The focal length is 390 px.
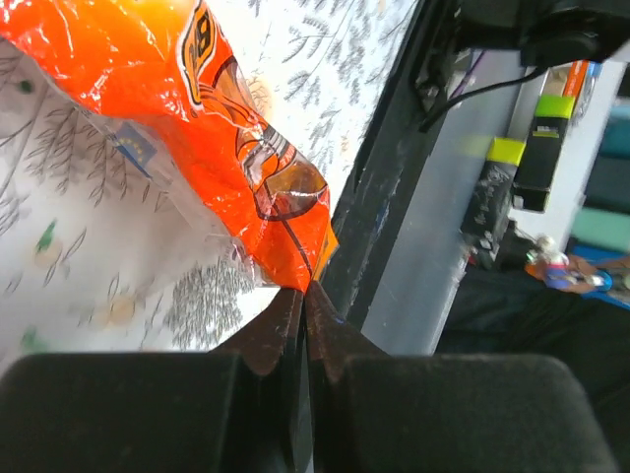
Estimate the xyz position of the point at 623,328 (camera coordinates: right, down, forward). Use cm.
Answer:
(67.4, 18.8, 81.3)

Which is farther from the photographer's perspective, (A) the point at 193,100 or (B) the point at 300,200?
(B) the point at 300,200

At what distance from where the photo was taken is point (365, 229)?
0.348 m

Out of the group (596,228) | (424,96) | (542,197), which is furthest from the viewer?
(596,228)

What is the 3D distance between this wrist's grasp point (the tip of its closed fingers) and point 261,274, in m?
0.022

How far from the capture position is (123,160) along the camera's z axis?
150mm

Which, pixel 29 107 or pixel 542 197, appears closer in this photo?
pixel 29 107

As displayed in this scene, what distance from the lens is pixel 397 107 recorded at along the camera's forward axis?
33.1 centimetres

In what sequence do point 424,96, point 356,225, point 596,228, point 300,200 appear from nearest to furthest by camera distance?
point 300,200
point 356,225
point 424,96
point 596,228

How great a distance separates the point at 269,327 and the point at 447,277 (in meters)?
0.655

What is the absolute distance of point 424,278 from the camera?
1.855 ft

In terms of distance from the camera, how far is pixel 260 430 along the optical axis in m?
0.051

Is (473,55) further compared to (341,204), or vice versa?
(473,55)

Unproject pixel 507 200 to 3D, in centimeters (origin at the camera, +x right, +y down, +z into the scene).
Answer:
(34.4, -6.8, 65.9)

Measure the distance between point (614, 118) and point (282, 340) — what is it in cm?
265.5

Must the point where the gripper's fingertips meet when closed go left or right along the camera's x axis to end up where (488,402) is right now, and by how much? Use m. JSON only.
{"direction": "right", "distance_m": 0.016}

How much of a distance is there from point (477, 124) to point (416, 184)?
0.717 ft

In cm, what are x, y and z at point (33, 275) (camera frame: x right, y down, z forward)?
(-9.7, 1.2, 13.5)

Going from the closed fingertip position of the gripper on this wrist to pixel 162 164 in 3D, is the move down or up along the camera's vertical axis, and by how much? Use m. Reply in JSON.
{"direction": "up", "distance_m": 0.042}

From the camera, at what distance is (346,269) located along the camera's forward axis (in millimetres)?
341

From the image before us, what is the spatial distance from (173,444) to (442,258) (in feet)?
2.093

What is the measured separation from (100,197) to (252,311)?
12.5cm

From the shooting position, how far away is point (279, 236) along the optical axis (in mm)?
128

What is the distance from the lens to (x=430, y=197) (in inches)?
18.77

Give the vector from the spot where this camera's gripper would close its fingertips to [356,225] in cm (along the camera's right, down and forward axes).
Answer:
(4.4, -3.1, 18.3)

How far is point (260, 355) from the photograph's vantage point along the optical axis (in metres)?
0.076

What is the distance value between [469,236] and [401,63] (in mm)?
442
